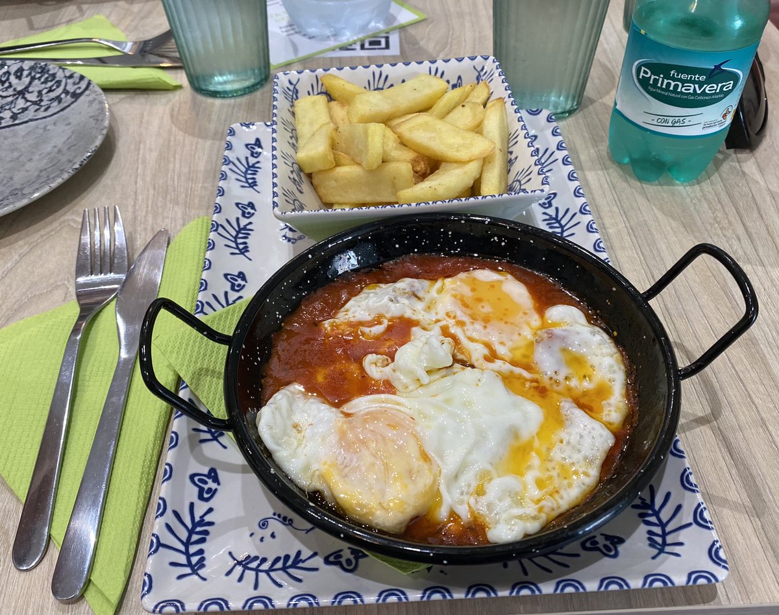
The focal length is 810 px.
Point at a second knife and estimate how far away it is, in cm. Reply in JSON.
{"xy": [108, 423], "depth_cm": 35.9}
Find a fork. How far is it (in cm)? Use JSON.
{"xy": [53, 440], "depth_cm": 35.4}
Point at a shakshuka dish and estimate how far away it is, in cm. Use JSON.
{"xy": [447, 397], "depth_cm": 33.3}
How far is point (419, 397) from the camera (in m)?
0.337
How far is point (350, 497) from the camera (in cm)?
30.9
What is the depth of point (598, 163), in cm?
50.8
